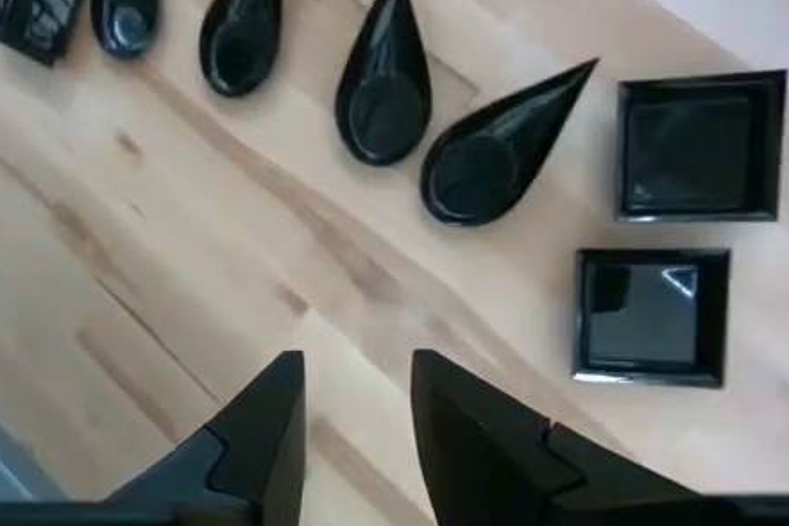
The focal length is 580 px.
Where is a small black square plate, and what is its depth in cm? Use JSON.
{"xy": [650, 292], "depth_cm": 26.3}
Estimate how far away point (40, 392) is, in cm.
40.4
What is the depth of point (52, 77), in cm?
37.6
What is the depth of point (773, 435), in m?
0.26
